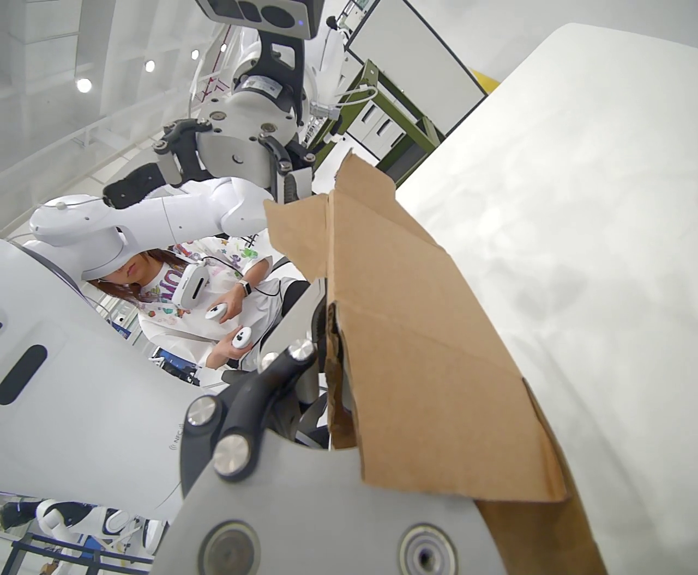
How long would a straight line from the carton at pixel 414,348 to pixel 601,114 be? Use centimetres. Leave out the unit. 37.4
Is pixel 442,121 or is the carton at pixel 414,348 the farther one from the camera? pixel 442,121
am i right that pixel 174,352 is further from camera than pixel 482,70 No
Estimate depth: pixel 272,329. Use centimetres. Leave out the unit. 94.3
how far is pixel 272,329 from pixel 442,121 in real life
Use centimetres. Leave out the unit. 131.4
